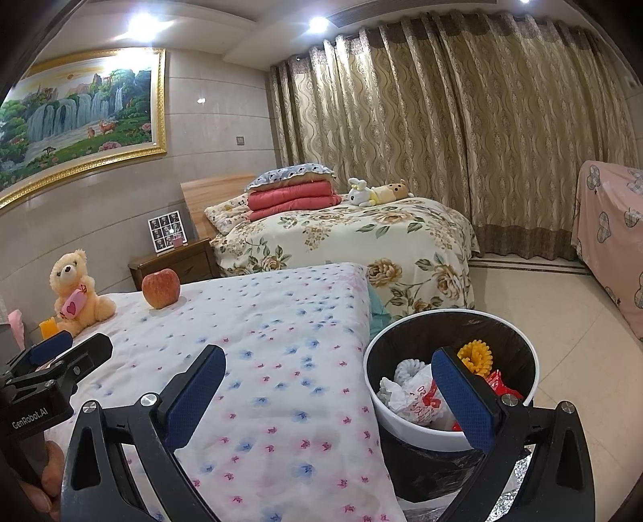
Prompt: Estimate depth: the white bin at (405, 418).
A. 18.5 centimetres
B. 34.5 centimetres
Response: A. 18.5 centimetres

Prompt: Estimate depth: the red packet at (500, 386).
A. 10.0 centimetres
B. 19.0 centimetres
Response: B. 19.0 centimetres

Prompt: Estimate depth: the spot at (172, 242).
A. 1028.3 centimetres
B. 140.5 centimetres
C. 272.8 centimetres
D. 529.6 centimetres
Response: B. 140.5 centimetres

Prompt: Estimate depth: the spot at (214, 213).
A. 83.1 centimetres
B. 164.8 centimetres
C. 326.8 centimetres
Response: B. 164.8 centimetres

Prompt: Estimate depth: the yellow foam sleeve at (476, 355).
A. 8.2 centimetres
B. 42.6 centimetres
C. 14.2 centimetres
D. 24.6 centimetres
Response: D. 24.6 centimetres

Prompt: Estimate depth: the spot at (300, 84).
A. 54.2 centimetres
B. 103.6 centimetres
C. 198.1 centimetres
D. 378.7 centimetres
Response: C. 198.1 centimetres

